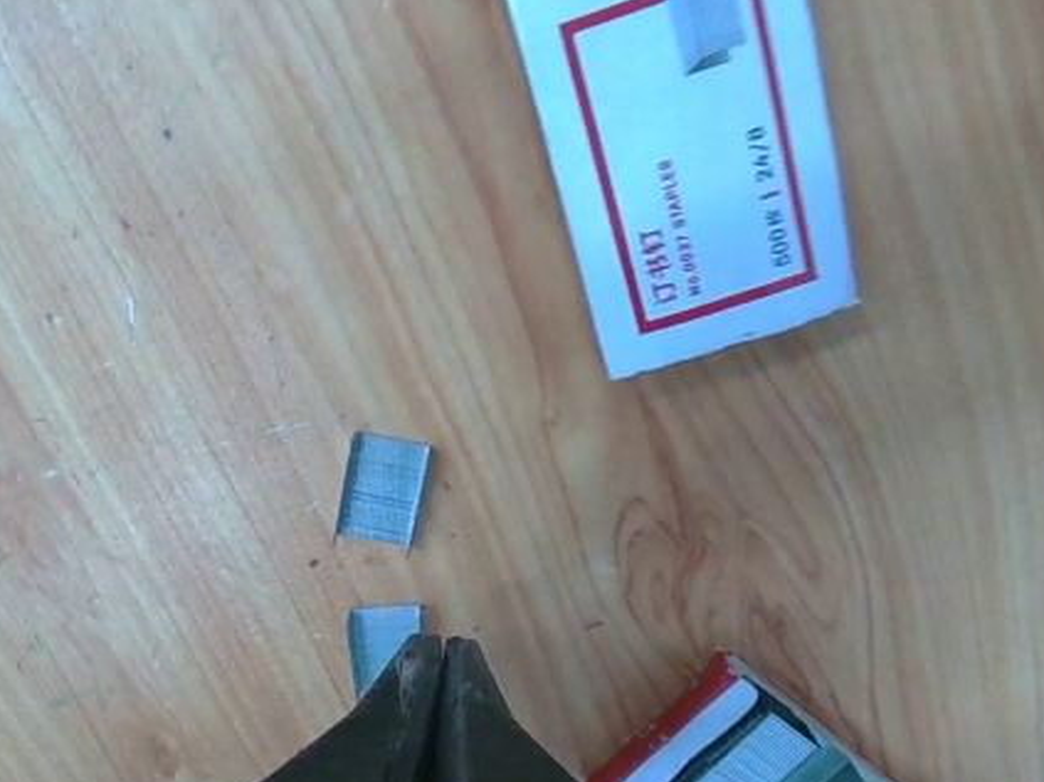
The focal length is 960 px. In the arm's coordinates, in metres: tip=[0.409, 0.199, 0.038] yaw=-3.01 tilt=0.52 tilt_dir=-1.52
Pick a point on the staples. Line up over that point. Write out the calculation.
Staples: at (383, 487)
Spot straight below the gripper: (441, 603)
Error right in the picture ~ -0.009 m
Error up in the picture ~ 0.021 m
Picture right, in the arm's axes = (cos(yaw), sin(yaw)) = (cos(-3.01), sin(-3.01)) = (-0.991, -0.131)
Picture up, in the arm's axes = (-sin(yaw), cos(yaw)) = (0.131, -0.991)
Move = error right * picture right + error up * picture up = -0.009 * (-0.991, -0.131) + 0.021 * (0.131, -0.991) = (0.012, -0.020) m
New position = tip + move = (0.409, 0.199) + (0.012, -0.020) = (0.421, 0.179) m
Length of the move = sqrt(0.012**2 + (-0.020)**2) = 0.023 m
Lined up before the move (within 0.02 m)? 0.023 >= 0.02, so no
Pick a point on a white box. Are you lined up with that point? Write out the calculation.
White box: at (675, 171)
Spot straight below the gripper: (441, 603)
Error right in the picture ~ 0.034 m
Error up in the picture ~ 0.071 m
Picture right, in the arm's axes = (cos(yaw), sin(yaw)) = (cos(-3.01), sin(-3.01)) = (-0.991, -0.131)
Picture up, in the arm's axes = (-sin(yaw), cos(yaw)) = (0.131, -0.991)
Move = error right * picture right + error up * picture up = 0.034 * (-0.991, -0.131) + 0.071 * (0.131, -0.991) = (-0.024, -0.075) m
New position = tip + move = (0.409, 0.199) + (-0.024, -0.075) = (0.385, 0.124) m
Length of the move = sqrt((-0.024)**2 + (-0.075)**2) = 0.079 m
Lined up (within 0.02 m)? 0.079 >= 0.02, so no
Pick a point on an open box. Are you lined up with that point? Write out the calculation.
Open box: at (763, 770)
Spot straight below the gripper: (441, 603)
Error right in the picture ~ 0.058 m
Error up in the picture ~ -0.031 m
Picture right, in the arm's axes = (cos(yaw), sin(yaw)) = (cos(-3.01), sin(-3.01)) = (-0.991, -0.131)
Picture up, in the arm's axes = (-sin(yaw), cos(yaw)) = (0.131, -0.991)
Move = error right * picture right + error up * picture up = 0.058 * (-0.991, -0.131) + (-0.031) * (0.131, -0.991) = (-0.062, 0.023) m
New position = tip + move = (0.409, 0.199) + (-0.062, 0.023) = (0.347, 0.222) m
Length of the move = sqrt((-0.062)**2 + 0.023**2) = 0.066 m
Lined up (within 0.02 m)? 0.066 >= 0.02, so no
